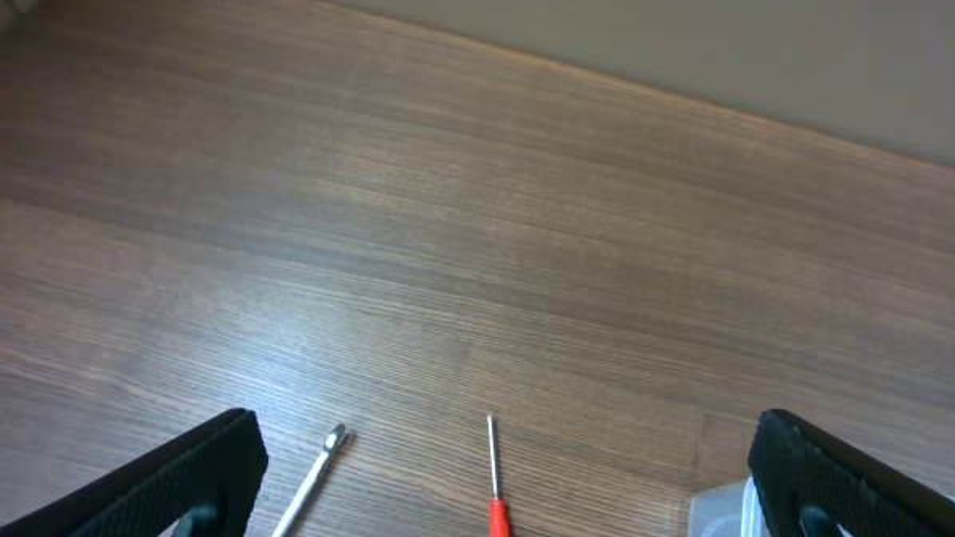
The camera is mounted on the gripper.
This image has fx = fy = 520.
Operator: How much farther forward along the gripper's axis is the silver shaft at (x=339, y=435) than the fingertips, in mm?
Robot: 166 mm.
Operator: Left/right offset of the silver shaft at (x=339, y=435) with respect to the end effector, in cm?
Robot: 10.7 cm left.
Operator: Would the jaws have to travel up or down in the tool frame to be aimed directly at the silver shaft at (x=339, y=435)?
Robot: Down.
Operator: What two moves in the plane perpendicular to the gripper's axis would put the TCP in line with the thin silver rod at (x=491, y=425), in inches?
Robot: 0.5 in left, then 6.9 in down.
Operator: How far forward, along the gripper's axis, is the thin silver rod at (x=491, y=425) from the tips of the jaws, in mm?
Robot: 178 mm.
